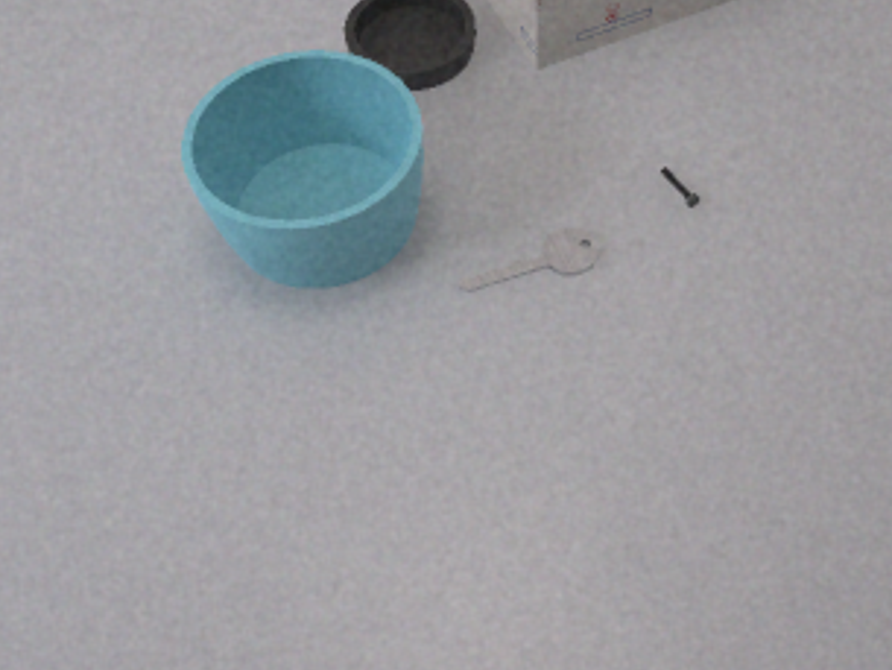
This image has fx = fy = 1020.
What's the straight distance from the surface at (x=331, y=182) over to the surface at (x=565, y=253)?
~9.6 cm
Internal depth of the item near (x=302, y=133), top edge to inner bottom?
~4.2 cm
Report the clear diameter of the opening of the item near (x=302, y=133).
~7.6 cm
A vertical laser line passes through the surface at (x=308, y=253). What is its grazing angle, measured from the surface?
~6°
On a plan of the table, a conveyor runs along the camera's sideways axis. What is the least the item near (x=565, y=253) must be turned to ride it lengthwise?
~28°
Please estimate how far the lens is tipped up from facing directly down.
~31°
